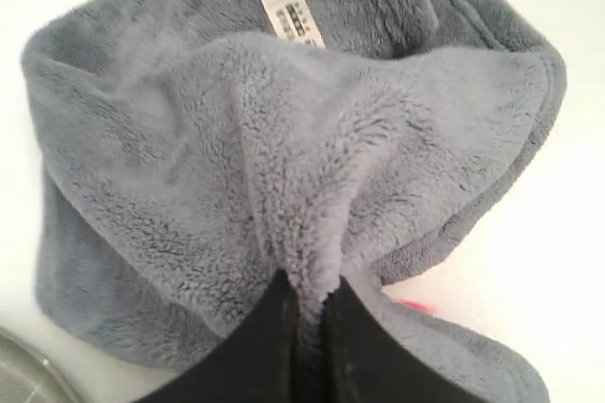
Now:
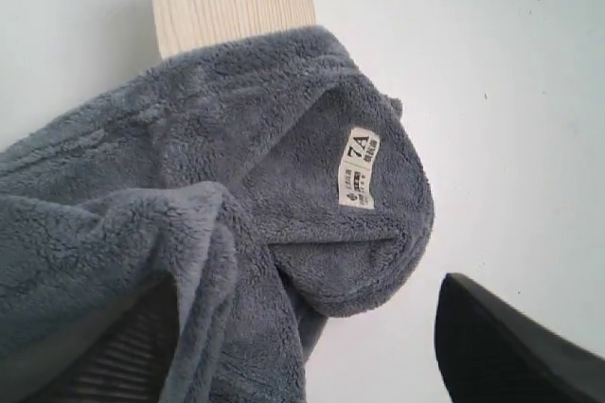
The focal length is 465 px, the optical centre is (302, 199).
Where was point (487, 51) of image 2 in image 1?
out of view
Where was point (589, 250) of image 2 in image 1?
out of view
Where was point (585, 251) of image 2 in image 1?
out of view
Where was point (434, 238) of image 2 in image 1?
out of view
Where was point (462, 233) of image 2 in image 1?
out of view
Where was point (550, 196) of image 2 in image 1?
out of view
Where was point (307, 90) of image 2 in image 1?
out of view
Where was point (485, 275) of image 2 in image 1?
out of view
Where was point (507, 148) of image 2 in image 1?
out of view
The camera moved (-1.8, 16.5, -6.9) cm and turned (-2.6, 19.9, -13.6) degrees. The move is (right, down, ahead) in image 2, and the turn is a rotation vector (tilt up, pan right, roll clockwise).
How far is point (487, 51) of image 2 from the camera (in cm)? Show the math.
Match in image 1: out of view, so can't triangulate
Depth ≈ 35.9 cm
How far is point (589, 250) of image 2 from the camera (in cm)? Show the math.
Match in image 1: out of view, so can't triangulate
Depth ≈ 35.5 cm
